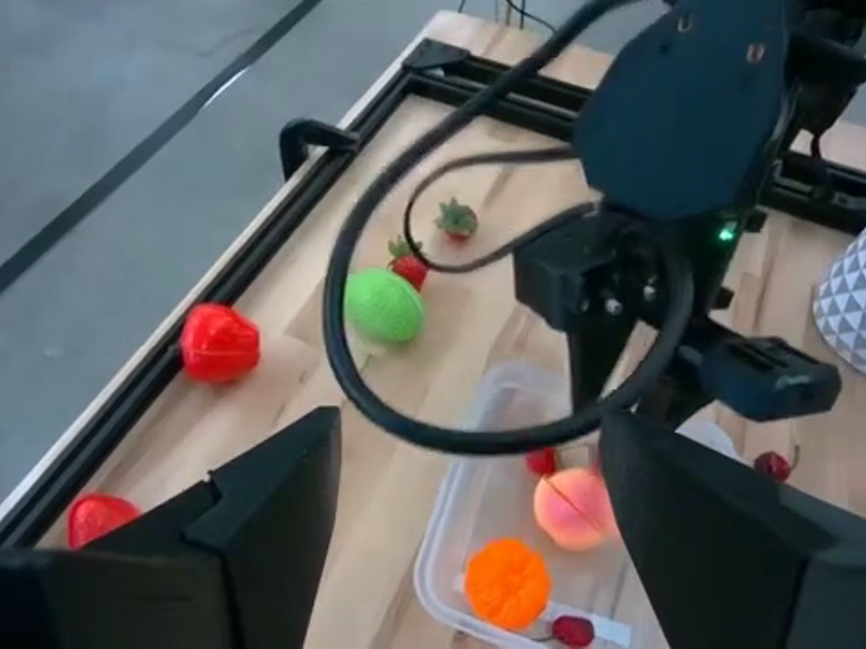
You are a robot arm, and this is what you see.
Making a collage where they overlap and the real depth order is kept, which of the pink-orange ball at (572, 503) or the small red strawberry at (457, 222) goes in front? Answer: The pink-orange ball.
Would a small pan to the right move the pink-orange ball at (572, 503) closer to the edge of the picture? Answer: No.
